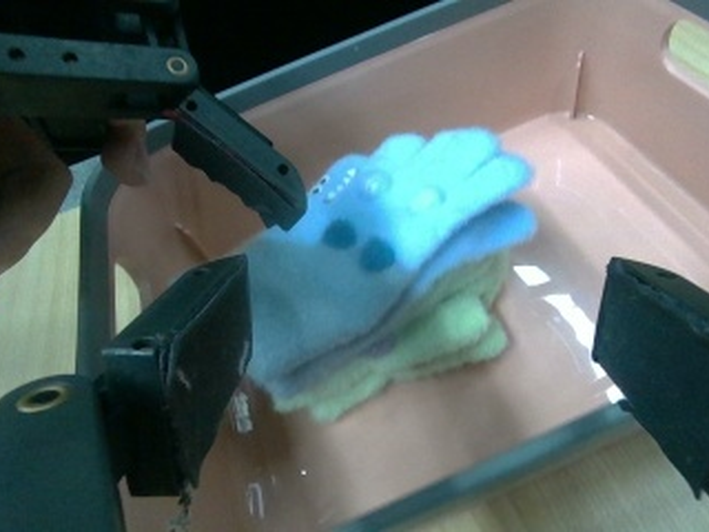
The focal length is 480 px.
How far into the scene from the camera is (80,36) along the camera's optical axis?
0.125 m

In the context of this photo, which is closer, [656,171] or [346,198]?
[346,198]

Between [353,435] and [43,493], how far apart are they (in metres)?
0.171

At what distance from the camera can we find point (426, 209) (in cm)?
17.3

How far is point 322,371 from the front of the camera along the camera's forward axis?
173mm

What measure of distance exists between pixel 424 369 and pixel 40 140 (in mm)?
152

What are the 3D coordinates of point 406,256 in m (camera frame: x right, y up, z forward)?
(0.018, 0.003, 0.166)

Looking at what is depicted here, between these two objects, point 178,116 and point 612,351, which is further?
point 178,116

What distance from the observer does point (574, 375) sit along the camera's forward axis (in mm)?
196

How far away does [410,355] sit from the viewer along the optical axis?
18.5cm

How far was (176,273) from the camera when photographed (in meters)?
0.243

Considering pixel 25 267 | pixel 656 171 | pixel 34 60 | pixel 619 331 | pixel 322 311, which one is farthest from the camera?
pixel 25 267

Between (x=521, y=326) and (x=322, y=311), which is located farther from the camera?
(x=521, y=326)

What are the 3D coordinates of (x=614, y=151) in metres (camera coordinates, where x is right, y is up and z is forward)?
(0.142, 0.062, 0.255)

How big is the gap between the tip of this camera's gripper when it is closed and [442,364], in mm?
92

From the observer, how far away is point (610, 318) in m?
0.091

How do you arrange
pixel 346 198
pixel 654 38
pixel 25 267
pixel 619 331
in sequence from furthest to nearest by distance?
pixel 25 267, pixel 654 38, pixel 346 198, pixel 619 331

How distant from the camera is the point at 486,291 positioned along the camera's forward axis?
7.74 inches

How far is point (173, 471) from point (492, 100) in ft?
0.843

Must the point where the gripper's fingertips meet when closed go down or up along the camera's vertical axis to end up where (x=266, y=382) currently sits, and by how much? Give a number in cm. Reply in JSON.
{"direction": "down", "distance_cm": 3.2}

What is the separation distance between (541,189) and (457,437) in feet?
0.457

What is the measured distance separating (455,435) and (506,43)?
0.629 ft

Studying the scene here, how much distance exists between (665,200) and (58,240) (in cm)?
36.7

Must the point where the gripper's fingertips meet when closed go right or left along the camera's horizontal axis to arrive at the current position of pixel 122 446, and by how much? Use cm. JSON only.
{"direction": "left", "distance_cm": 4.2}

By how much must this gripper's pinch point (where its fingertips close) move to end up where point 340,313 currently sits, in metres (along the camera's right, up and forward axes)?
(-0.018, -0.009, 0.048)

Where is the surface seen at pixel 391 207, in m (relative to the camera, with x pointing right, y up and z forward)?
(0.014, 0.022, 0.179)

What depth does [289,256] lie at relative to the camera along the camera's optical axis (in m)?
0.174
